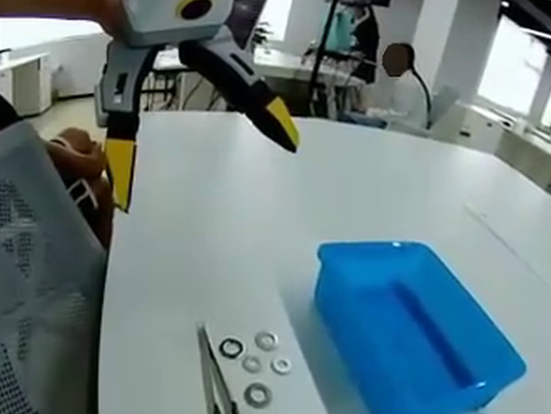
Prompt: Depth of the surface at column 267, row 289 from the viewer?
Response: 12.3 inches

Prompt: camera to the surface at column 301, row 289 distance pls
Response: 12.6 inches

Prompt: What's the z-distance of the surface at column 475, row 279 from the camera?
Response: 15.1 inches

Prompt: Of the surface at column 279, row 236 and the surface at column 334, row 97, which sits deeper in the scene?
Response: The surface at column 334, row 97

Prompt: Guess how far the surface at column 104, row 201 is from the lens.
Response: 36.4 inches

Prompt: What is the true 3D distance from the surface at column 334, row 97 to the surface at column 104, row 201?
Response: 80.3 inches

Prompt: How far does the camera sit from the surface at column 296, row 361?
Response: 9.7 inches

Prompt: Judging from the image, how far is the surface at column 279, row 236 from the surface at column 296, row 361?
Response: 6.7 inches

